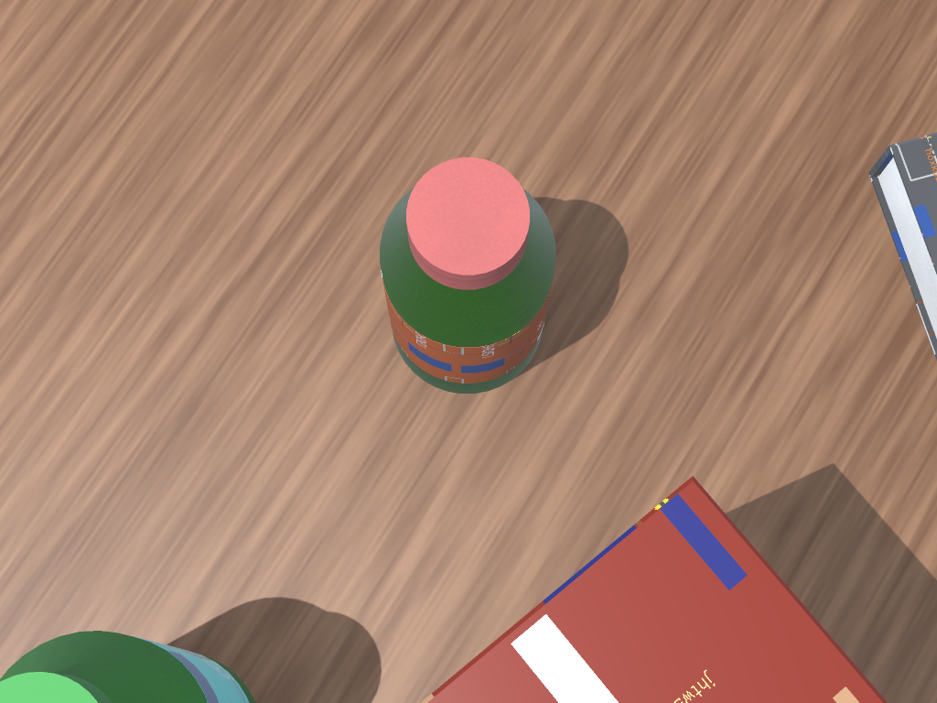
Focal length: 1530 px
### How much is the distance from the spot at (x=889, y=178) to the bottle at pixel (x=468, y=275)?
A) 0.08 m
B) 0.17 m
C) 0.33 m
B) 0.17 m

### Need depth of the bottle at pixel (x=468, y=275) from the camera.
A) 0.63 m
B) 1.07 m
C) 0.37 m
C) 0.37 m

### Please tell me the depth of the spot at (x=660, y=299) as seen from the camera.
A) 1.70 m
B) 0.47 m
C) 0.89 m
B) 0.47 m

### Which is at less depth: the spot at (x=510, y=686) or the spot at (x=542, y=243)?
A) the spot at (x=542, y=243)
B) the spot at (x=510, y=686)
B) the spot at (x=510, y=686)

